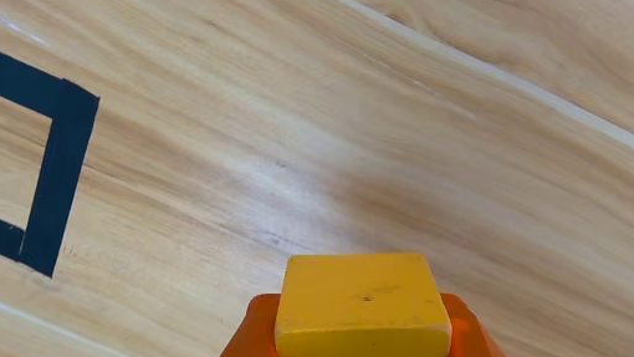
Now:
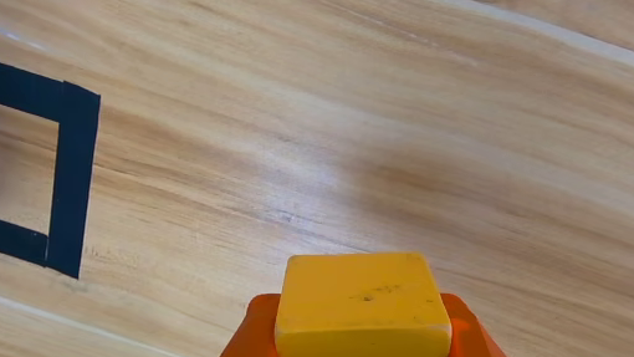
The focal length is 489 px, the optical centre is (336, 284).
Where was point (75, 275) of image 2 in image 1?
[48, 273]
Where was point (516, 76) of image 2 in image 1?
[508, 133]
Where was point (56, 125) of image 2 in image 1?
[49, 120]
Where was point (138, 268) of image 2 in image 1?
[117, 273]
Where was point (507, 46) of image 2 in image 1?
[503, 104]
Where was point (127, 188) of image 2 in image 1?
[115, 192]
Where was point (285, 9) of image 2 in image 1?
[297, 40]
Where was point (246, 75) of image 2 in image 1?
[251, 97]
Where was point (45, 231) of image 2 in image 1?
[22, 226]
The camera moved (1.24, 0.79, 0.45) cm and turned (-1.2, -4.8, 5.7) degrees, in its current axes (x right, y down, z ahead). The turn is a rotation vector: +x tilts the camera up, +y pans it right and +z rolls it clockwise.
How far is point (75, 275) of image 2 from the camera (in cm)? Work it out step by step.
Same point in image 1: (48, 273)
Lens distortion: small
With the camera's turn undone = (48, 273) rotated by (1.2, 4.8, -5.7) degrees = (100, 289)
Parallax in x = 100 - 75 = 25 px
Pixels from centre = 100 - 336 = -236 px
Depth = (focal length · move right - pixels from centre · move ahead) / parallax = (489 · 1.24 - (-236) · 0.45) / 25 = (606.36 - (-106.2)) / 25 = 712.56 / 25 = 28.5 cm
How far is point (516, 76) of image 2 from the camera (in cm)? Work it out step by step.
Same point in image 1: (508, 133)
Lens distortion: small
With the camera's turn undone = (508, 133) rotated by (1.2, 4.8, -5.7) degrees = (540, 97)
Parallax in x = 540 - 516 = 24 px
Pixels from centre = 540 - 336 = 204 px
Depth = (focal length · move right - pixels from centre · move ahead) / parallax = (489 · 1.24 - 204 · 0.45) / 24 = (606.36 - 91.8) / 24 = 514.56 / 24 = 21.4 cm
